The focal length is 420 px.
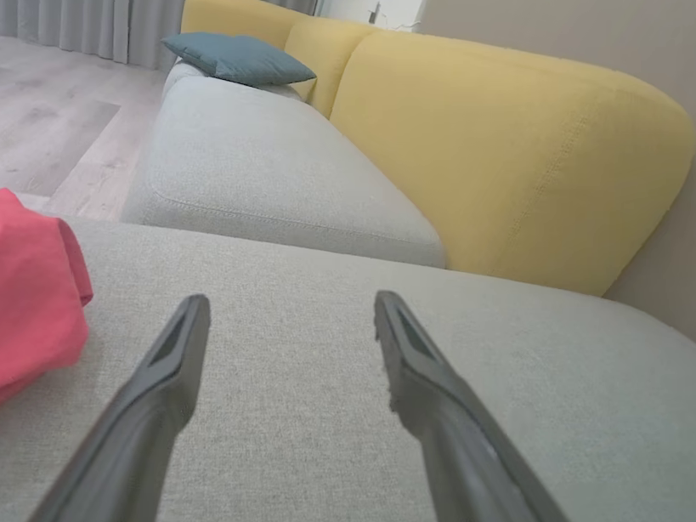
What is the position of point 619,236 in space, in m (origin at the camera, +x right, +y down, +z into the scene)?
(0.473, -0.042, 0.789)

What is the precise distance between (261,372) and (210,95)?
3.535 ft

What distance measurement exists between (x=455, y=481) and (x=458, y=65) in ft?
3.405

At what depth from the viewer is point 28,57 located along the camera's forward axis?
2.398 m

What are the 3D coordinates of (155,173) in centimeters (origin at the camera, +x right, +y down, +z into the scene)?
(-31.1, -14.4, 63.9)

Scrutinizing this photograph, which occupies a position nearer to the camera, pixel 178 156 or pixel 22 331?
pixel 22 331

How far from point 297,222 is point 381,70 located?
2.727 feet

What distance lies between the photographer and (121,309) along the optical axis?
291 millimetres

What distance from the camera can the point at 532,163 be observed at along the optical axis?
2.350 feet

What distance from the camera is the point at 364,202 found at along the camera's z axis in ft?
2.510

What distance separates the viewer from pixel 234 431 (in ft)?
0.784

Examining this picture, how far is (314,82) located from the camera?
1.837 m

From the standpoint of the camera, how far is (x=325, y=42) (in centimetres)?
184.6

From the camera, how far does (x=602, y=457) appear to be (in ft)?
1.099

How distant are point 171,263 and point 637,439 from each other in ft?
1.419

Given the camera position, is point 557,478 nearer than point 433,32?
Yes

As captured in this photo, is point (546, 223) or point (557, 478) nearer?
point (557, 478)
